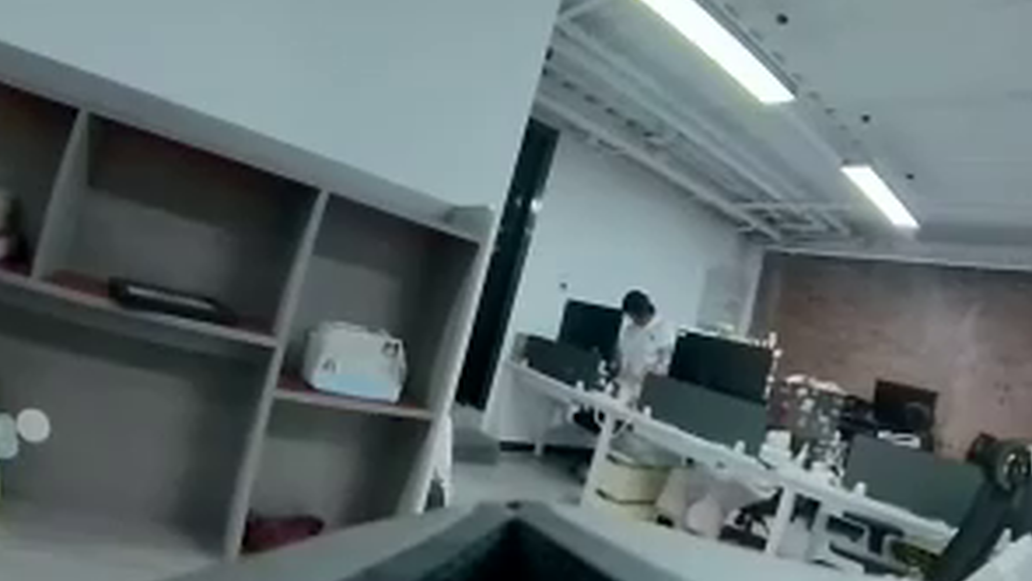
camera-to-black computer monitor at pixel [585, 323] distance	351 cm.
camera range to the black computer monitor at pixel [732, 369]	243 cm.
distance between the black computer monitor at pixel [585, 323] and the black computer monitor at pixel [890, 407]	261 cm.
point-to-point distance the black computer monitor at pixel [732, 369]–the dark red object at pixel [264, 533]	231 cm.
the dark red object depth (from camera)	67 cm.
